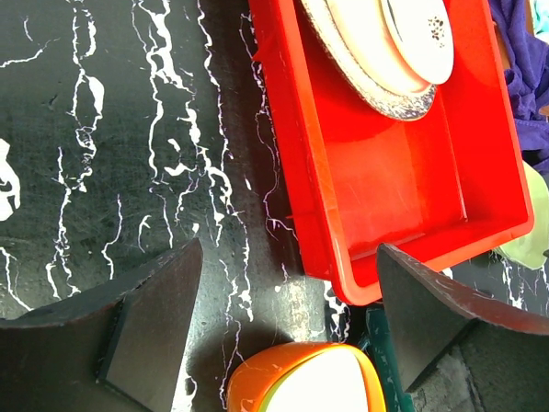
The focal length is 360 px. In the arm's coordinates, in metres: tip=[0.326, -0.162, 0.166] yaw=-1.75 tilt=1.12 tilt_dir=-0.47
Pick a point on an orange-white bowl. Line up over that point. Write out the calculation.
Orange-white bowl: at (313, 385)
Spot straight below the gripper: (188, 257)
Gap right in the image ≈ 0.069 m
Gap up in the image ≈ -0.085 m
Image right, in the arm's axes = (cos(yaw), sin(yaw)) = (cos(-1.75), sin(-1.75)) = (-0.178, -0.984)
Image up, in the arm's axes = (-sin(yaw), cos(yaw)) = (0.984, -0.178)
Move = gap right × image right + gap up × image up = 0.069 × (-0.178, -0.984) + (-0.085) × (0.984, -0.178) = (-0.096, -0.053) m
New position = tip + move = (0.326, -0.162) + (-0.096, -0.053) = (0.230, -0.215) m
Distance to move = √((-0.096)² + (-0.053)²) = 0.110 m
Lined up before the move (within 0.02 m)? 0.110 ≥ 0.02, so no
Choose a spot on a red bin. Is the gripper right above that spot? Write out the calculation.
Red bin: at (394, 211)
Spot straight below the gripper: (188, 257)
Gap right in the image ≈ 0.222 m
Gap up in the image ≈ 0.058 m
Image right, in the arm's axes = (cos(yaw), sin(yaw)) = (cos(-1.75), sin(-1.75)) = (-0.178, -0.984)
Image up, in the arm's axes = (-sin(yaw), cos(yaw)) = (0.984, -0.178)
Move = gap right × image right + gap up × image up = 0.222 × (-0.178, -0.984) + 0.058 × (0.984, -0.178) = (0.018, -0.229) m
New position = tip + move = (0.326, -0.162) + (0.018, -0.229) = (0.344, -0.391) m
Distance to move = √(0.018² + (-0.229)²) = 0.230 m
Lined up (within 0.02 m)? 0.230 ≥ 0.02, so no
